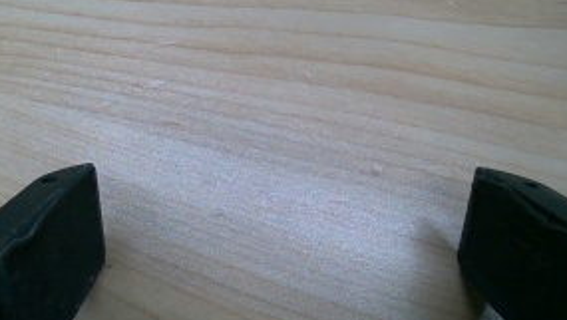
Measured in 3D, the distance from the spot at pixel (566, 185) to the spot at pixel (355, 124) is 6 cm.
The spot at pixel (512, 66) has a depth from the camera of 13 cm.
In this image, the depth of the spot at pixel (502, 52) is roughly 14 cm.
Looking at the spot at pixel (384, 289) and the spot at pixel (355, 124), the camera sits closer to the spot at pixel (384, 289).
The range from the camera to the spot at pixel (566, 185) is 12 cm.
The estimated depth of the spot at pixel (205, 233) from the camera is 10 cm.
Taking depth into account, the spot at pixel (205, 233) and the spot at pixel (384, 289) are 4 cm apart.
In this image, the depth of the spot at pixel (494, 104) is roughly 13 cm.
